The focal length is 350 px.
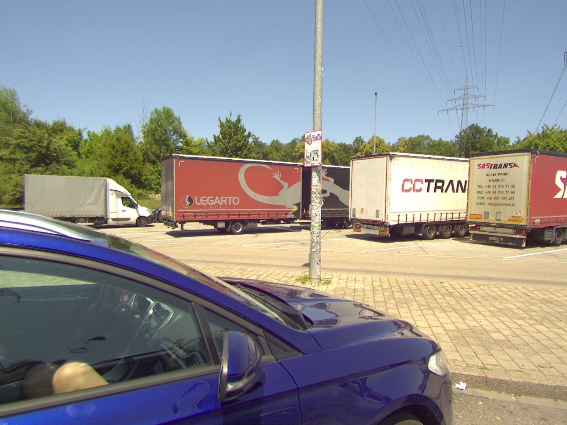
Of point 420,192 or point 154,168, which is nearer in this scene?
point 420,192

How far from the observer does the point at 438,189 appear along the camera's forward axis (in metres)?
18.0

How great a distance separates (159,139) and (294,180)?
27317mm

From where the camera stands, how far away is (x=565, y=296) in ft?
19.5

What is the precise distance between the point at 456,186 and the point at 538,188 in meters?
4.28

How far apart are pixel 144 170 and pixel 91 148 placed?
8194 millimetres

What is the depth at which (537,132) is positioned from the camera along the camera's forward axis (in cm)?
4052

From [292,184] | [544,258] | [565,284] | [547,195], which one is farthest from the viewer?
[292,184]

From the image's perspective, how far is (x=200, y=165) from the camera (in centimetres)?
1779

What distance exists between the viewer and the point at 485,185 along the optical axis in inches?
630

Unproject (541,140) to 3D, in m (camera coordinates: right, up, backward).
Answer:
(26.70, 7.22, -37.35)

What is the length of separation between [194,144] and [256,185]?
2609 centimetres

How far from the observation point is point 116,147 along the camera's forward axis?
36.4 metres

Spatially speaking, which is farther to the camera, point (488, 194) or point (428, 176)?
point (428, 176)

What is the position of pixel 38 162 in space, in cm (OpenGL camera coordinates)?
(-2544, 501, -3525)

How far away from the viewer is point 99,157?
127 feet

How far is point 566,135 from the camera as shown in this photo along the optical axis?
1500 inches

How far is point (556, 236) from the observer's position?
649 inches

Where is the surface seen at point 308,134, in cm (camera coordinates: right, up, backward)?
(45, 140, -658)

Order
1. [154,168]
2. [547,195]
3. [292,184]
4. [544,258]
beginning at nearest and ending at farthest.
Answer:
[544,258]
[547,195]
[292,184]
[154,168]

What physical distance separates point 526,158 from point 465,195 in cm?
272

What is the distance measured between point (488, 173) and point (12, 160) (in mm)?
42372
